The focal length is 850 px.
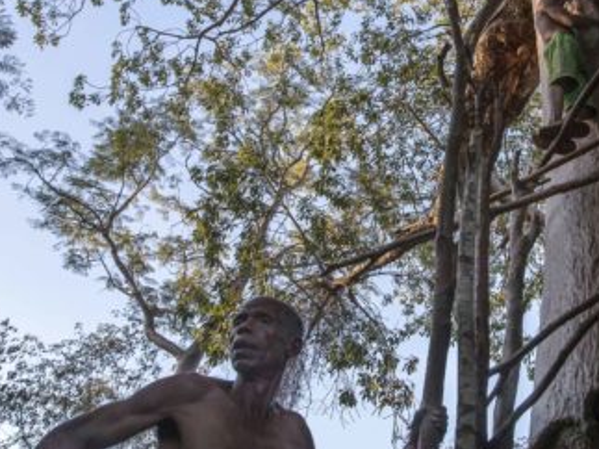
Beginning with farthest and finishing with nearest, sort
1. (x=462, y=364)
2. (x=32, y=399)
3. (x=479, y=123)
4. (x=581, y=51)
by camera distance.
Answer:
1. (x=32, y=399)
2. (x=581, y=51)
3. (x=479, y=123)
4. (x=462, y=364)

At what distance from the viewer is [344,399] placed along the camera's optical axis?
706 centimetres

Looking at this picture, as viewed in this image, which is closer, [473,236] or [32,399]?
[473,236]

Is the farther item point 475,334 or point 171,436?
point 171,436

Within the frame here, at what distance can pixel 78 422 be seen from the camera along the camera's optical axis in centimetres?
218

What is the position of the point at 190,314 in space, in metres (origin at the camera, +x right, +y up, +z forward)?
(-0.98, -0.83, 8.03)

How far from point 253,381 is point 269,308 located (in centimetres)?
23

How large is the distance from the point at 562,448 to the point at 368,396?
5.30 m

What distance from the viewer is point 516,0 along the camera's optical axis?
4727mm

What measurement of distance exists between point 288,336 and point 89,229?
12.9 metres

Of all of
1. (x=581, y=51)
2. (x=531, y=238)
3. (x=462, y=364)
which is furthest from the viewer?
(x=531, y=238)

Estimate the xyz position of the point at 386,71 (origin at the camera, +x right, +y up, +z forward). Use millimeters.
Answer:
(912, 1581, 8690)

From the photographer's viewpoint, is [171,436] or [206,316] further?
[206,316]

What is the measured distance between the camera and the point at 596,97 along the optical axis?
2.66m

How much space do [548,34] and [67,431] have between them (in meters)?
2.12

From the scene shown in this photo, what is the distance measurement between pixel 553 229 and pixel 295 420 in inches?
39.8

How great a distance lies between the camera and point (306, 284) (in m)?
6.84

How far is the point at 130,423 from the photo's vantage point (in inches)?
89.3

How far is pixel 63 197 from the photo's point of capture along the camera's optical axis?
48.9 feet

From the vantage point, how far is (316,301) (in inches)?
279

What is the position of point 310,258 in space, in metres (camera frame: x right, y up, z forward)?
(0.12, -0.32, 7.86)

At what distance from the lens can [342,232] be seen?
825 centimetres

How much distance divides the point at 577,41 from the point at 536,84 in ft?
7.02
